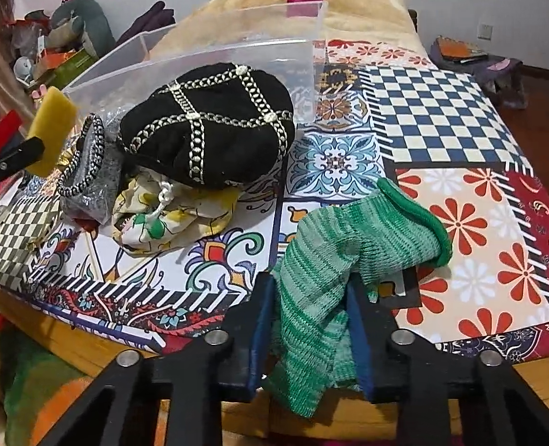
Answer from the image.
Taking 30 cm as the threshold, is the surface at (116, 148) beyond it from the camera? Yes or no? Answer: no
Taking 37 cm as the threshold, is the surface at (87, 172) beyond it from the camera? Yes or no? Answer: no
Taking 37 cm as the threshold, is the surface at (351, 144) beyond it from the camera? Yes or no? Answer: no
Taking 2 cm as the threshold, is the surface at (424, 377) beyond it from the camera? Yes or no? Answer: yes
